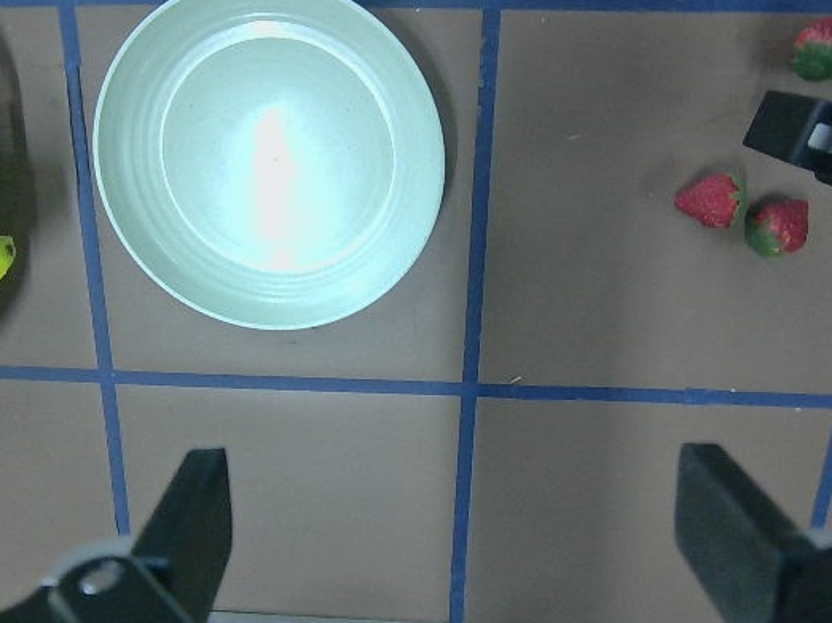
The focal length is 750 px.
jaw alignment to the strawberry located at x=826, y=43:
right: 7.9 in, up: 4.4 in
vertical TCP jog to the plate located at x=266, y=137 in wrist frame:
up: 2.5 in
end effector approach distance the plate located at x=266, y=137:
11.3 in
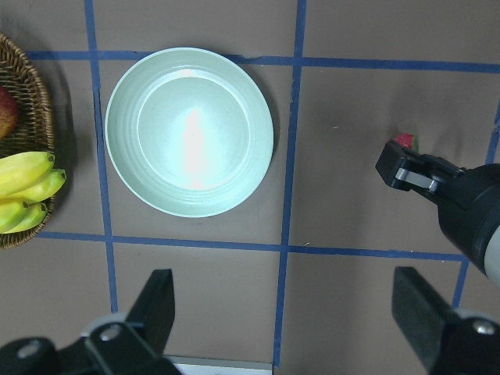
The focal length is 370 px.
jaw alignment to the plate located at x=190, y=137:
left: 3.9 in, up: 1.5 in
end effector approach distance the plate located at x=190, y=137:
11.6 in
